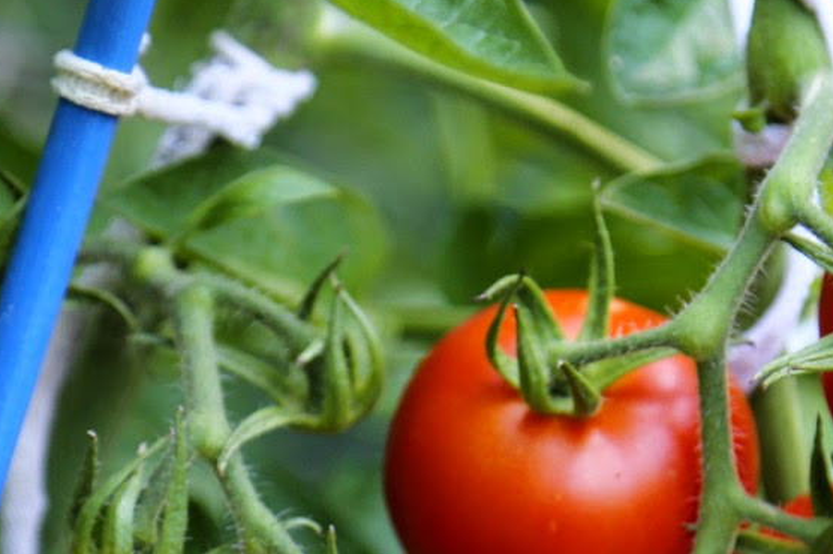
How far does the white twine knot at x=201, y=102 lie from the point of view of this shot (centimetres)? 49 cm
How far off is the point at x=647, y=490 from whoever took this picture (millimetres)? 454 mm
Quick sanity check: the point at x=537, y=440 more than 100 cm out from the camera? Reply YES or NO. NO
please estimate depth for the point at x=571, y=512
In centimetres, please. 45 cm
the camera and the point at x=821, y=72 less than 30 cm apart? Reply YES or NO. NO
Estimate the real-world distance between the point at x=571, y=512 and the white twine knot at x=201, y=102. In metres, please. 0.10 m
